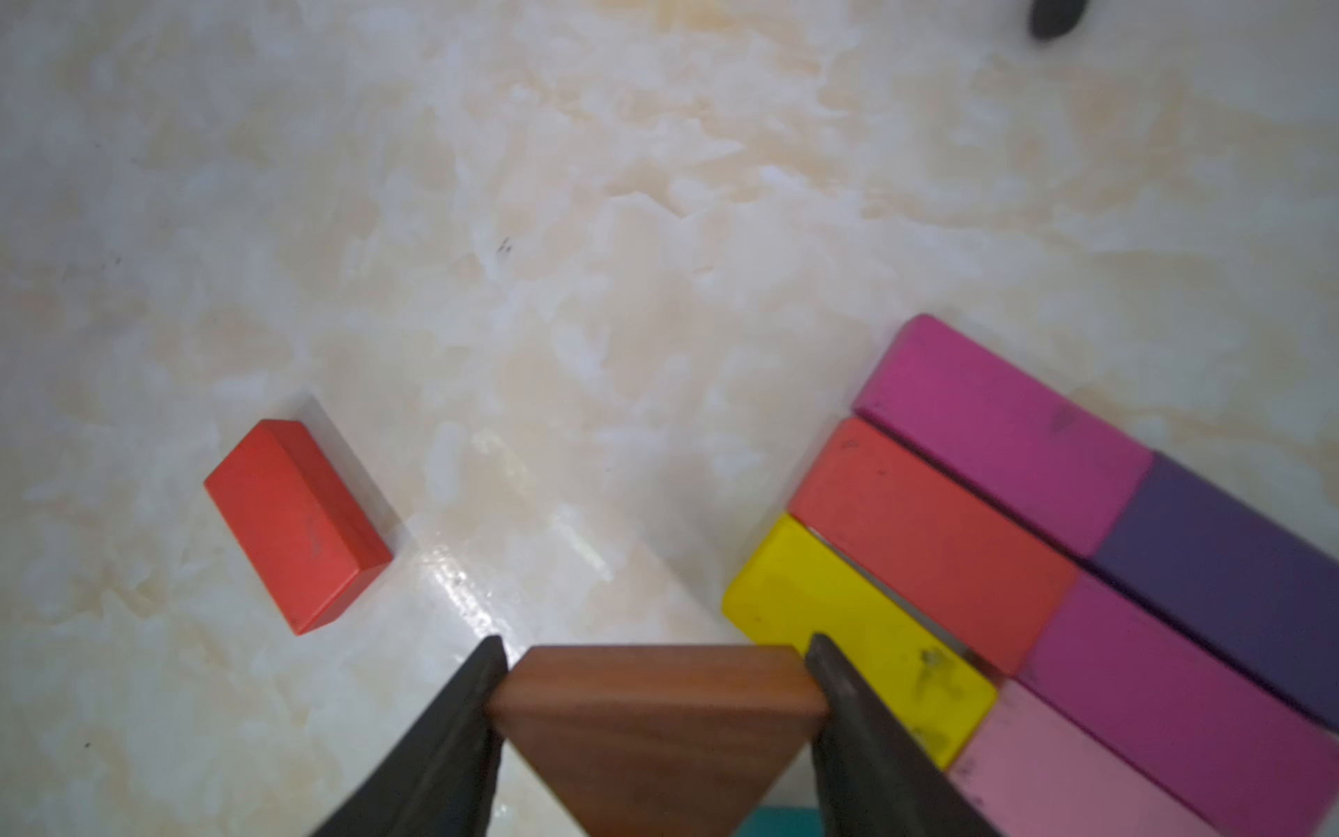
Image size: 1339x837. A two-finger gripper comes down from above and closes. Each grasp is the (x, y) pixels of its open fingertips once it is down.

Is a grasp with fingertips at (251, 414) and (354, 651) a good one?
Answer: Yes

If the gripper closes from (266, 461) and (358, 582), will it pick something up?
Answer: No

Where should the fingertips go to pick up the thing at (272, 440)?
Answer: [[243, 416], [389, 632]]

